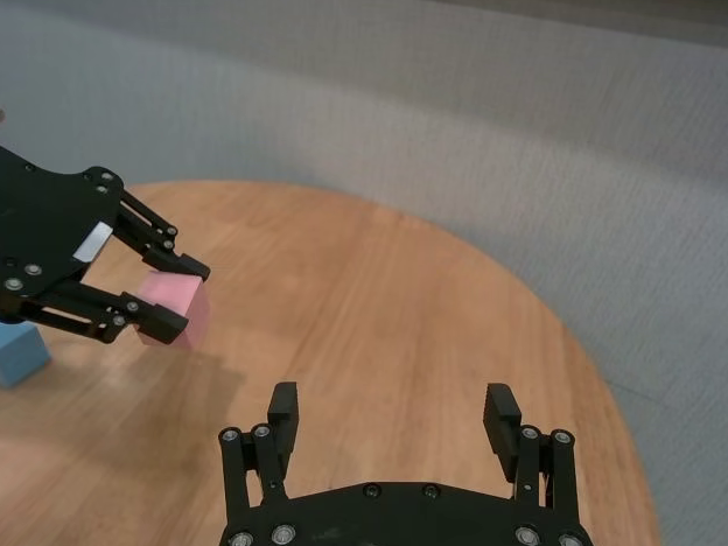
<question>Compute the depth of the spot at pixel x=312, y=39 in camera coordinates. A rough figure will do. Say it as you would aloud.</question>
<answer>forty-seven centimetres</answer>
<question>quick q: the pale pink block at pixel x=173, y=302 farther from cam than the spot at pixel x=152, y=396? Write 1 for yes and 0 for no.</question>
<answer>0</answer>
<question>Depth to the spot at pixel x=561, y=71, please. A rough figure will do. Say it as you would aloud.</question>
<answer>thirty-eight centimetres</answer>
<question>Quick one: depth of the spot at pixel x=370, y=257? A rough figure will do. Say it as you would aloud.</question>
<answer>forty-four centimetres</answer>
